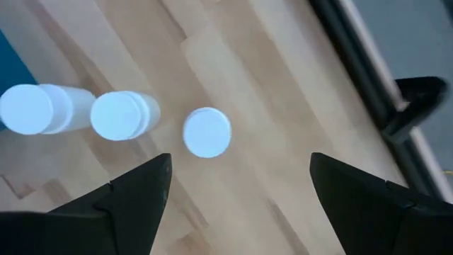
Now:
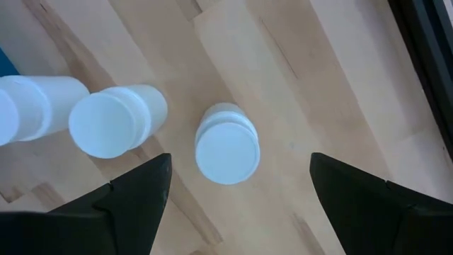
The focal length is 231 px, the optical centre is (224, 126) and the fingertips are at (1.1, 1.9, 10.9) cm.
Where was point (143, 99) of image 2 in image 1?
[144, 99]
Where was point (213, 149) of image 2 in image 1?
[198, 130]
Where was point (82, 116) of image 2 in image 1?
[101, 109]
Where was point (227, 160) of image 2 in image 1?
[208, 138]
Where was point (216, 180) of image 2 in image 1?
[199, 154]
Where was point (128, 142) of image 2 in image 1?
[132, 130]
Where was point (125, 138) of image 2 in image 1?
[132, 124]
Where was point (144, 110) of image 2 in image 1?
[145, 106]
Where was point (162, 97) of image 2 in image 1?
[156, 102]
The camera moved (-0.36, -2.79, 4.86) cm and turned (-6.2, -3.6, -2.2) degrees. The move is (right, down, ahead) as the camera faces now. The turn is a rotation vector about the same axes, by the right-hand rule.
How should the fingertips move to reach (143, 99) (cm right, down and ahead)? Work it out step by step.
Match in image 1: (144, 99)
Lens distortion: small
Without the rotation = (144, 99) rotated by (6.2, 3.6, 2.2) degrees = (160, 71)
Disparity in y = 71 - 99 = -28 px
Pixels from centre = 71 - 126 = -55 px
Depth = (focal length · move down - pixels from centre · move ahead) / disparity = (231 · (-2.79) - (-55) · 4.86) / (-28) = (-644.49 - (-267.3)) / (-28) = -377.19 / (-28) = 13.5 cm
Right of the camera = (x - centre x) · depth / focal length = (143 - 224) · 13.5 / 231 = -4.7 cm
Down from the camera = (y - centre y) · depth / focal length = (99 - 126) · 13.5 / 231 = -1.6 cm
Offset = (right, down, depth) - fingertips = (-4.7, -1.6, 13.5) - (1.1, 1.9, 10.9) = (-5.8, -3.5, 2.6) cm
Is that point where the fingertips would close? no
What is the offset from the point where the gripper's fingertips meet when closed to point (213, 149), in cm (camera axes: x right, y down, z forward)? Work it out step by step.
Match in image 1: (198, 130)
Lens distortion: small
Without the rotation = (198, 130) rotated by (6.2, 3.6, 2.2) degrees = (213, 104)
Disparity in y = 104 - 149 = -45 px
Pixels from centre = 104 - 126 = -22 px
Depth = (focal length · move down - pixels from centre · move ahead) / disparity = (231 · (-2.79) - (-22) · 4.86) / (-45) = (-644.49 - (-106.92)) / (-45) = -537.57 / (-45) = 11.9 cm
Right of the camera = (x - centre x) · depth / focal length = (213 - 224) · 11.9 / 231 = -0.6 cm
Down from the camera = (y - centre y) · depth / focal length = (149 - 126) · 11.9 / 231 = 1.2 cm
Offset = (right, down, depth) - fingertips = (-0.6, 1.2, 11.9) - (1.1, 1.9, 10.9) = (-1.7, -0.7, 1.0) cm
Is that point where the fingertips would close? maybe
